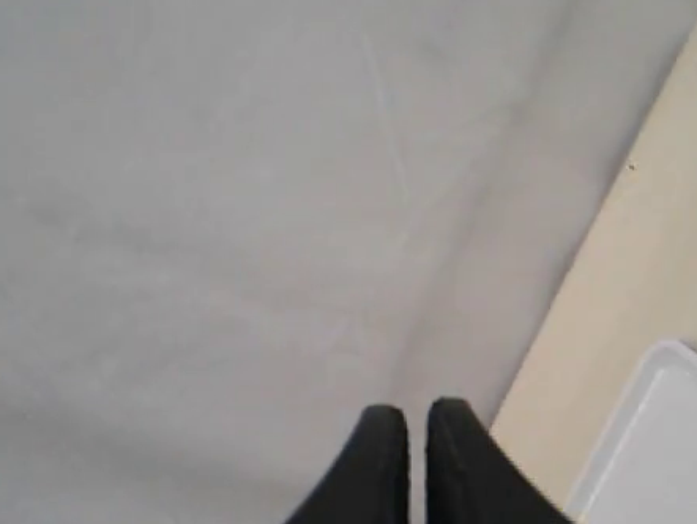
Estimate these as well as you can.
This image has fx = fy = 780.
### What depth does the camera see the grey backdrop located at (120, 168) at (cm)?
70.0

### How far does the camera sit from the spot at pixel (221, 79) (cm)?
68.5

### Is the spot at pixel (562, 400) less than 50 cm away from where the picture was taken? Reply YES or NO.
NO.

